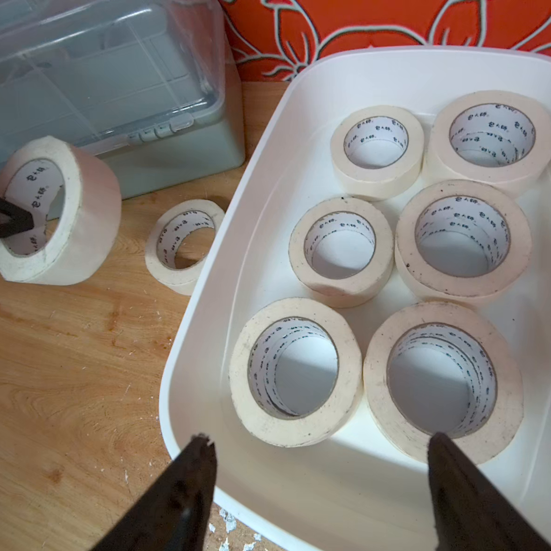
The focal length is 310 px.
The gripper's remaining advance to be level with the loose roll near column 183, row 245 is 347 mm.
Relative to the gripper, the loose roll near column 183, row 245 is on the left.
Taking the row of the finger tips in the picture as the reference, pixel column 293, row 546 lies below it.
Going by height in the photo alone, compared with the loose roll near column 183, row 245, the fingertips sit lower.
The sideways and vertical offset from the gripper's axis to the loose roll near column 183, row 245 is 195 mm left and 74 mm down.
